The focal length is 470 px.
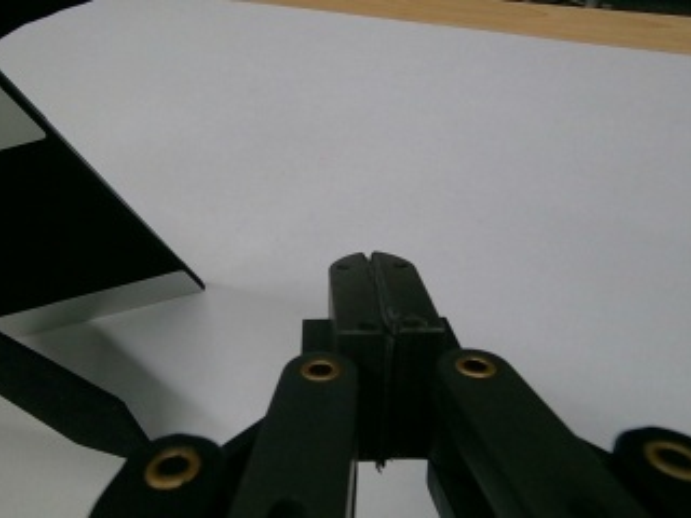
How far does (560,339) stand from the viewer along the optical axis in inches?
8.37

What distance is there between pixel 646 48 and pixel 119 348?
0.430m

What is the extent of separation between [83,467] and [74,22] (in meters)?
0.508

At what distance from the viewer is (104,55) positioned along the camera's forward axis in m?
0.453

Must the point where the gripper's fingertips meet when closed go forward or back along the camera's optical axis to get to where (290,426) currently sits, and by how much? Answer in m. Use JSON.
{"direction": "back", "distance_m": 0.054}

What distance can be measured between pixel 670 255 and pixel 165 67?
1.346 ft

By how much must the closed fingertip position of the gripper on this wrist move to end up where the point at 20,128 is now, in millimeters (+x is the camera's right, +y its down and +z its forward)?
(-109, -48, 33)

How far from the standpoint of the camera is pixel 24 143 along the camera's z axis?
15.1cm

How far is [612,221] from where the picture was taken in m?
0.249

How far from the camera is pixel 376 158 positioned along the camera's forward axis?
30.4cm

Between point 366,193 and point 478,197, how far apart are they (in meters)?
0.065

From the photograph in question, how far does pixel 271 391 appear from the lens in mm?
214

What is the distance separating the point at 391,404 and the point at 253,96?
0.338 metres

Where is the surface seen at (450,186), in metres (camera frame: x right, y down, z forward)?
(0.062, -0.043, 0.280)

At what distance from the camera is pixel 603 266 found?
0.233 m

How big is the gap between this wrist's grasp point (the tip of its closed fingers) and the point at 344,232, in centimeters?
15.8

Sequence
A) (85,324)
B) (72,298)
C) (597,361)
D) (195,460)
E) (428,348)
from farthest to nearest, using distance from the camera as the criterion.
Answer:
(85,324) > (72,298) > (597,361) > (428,348) > (195,460)

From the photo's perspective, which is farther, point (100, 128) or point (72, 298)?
point (100, 128)

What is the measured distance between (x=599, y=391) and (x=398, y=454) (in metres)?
0.150

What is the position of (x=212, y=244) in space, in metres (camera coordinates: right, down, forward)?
(-0.079, -0.008, 0.276)

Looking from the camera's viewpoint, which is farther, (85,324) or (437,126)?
(437,126)

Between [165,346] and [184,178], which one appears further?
[184,178]

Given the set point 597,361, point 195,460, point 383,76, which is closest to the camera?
point 195,460

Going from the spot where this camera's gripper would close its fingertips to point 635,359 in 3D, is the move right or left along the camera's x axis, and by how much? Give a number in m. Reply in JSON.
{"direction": "right", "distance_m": 0.119}

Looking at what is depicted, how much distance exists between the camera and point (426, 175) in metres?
0.288

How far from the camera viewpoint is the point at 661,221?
0.805 feet

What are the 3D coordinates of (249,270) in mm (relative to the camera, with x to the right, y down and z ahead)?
(-54, 7, 260)
